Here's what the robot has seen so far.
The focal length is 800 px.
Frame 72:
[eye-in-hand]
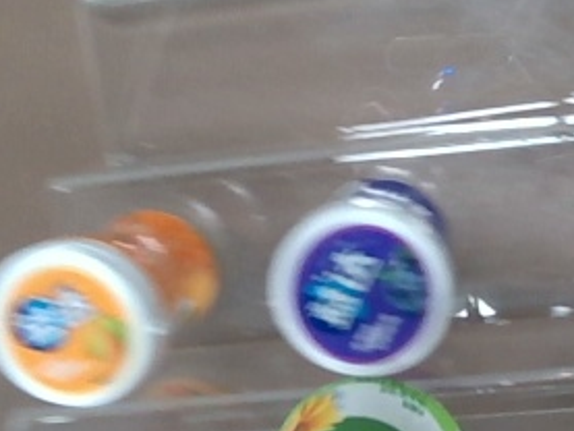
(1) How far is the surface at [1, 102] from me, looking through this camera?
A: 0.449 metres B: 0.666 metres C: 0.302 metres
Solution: A
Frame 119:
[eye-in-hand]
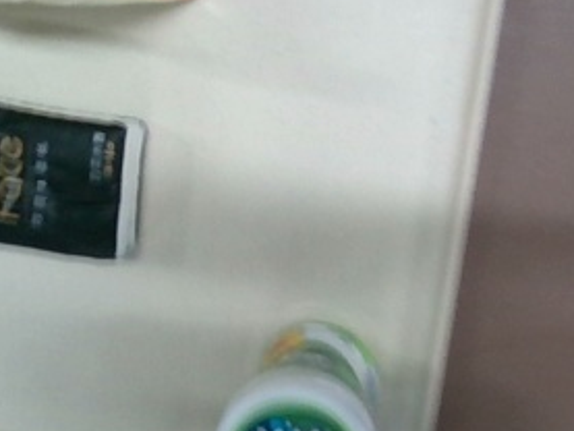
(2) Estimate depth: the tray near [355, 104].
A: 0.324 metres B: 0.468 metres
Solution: A
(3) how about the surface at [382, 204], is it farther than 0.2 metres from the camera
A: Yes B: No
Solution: A
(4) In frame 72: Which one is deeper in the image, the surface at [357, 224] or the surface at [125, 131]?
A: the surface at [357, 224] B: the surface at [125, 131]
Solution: B
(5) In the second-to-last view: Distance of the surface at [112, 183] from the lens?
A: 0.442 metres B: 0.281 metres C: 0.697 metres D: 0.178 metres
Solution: A
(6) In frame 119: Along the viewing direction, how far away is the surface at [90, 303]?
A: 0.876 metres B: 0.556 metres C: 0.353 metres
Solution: C
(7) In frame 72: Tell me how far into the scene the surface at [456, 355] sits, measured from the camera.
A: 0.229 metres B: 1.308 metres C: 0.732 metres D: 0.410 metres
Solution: D
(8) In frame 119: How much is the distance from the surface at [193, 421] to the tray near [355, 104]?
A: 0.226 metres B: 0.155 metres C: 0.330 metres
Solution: B
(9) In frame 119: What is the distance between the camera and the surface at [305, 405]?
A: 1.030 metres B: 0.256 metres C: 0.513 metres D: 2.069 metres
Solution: B
